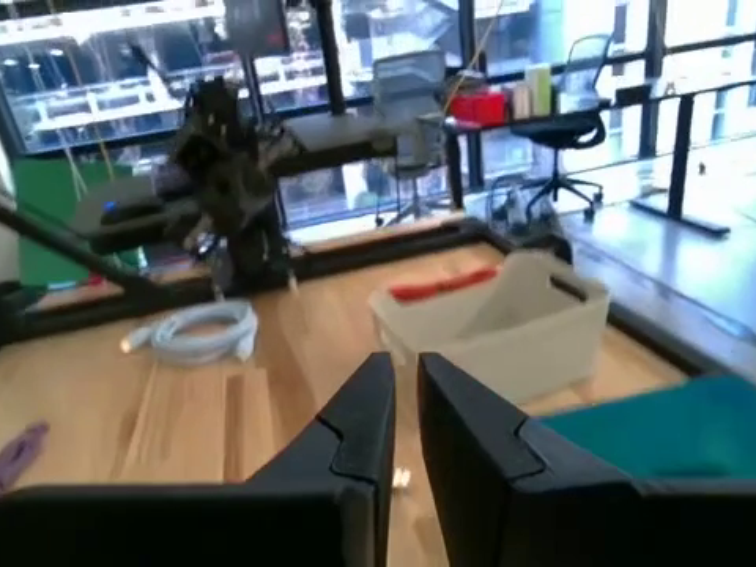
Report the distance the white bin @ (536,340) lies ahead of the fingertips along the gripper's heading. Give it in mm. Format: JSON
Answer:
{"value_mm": 269}
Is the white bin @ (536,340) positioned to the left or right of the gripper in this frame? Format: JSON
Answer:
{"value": "right"}
